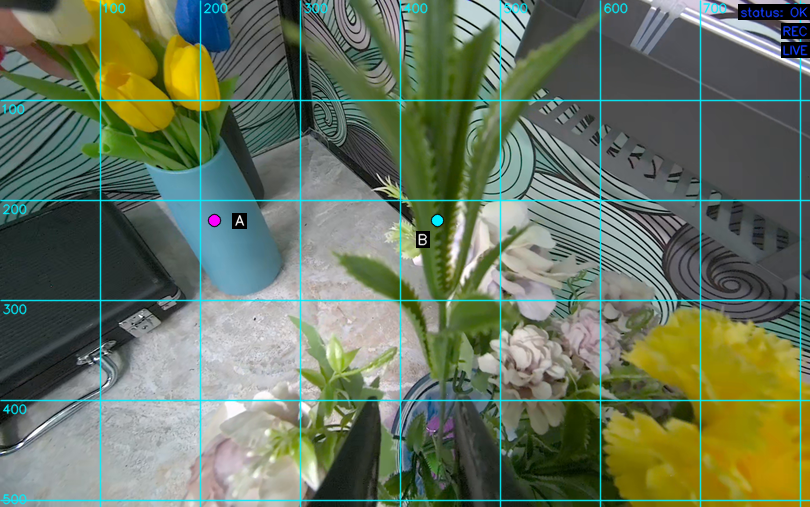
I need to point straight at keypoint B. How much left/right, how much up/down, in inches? Go 0.2 inches to the right and 2.5 inches up.
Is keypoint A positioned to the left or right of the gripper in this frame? Left for keypoint A.
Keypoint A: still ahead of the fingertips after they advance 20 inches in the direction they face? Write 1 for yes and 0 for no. 0
